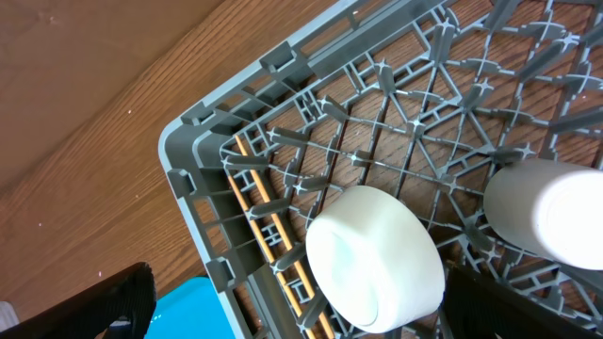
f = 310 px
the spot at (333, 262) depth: 239 mm.
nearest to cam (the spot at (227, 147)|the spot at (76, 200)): The spot at (227, 147).
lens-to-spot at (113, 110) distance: 456 mm.
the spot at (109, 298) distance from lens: 73 mm.
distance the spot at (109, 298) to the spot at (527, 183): 235 mm.
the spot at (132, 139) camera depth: 443 mm.
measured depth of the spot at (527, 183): 200 mm.
